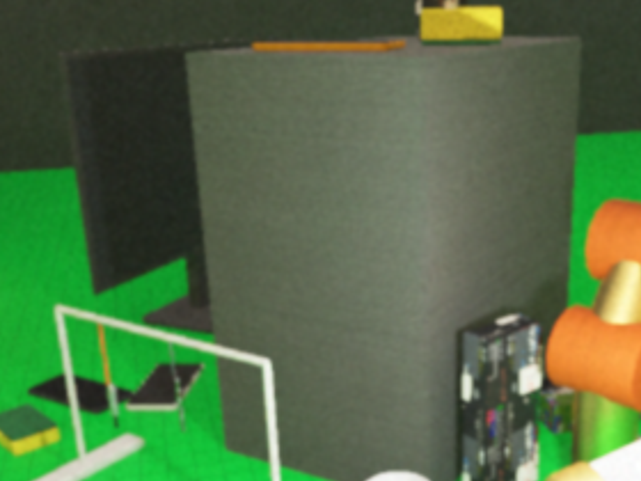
What's the camera depth reading for the box at (500, 408)? Roughly is fine.
35 inches
Let me know whether the point at (447, 85) is farther from the camera than 80 inches.
nope
How far would I have to move to get from the phone at (85, 392) to the point at (612, 392) in a straight line? Roughly is fine.
31 inches
Which one's further back, the point at (484, 438) or the phone at (85, 392)?
the phone at (85, 392)
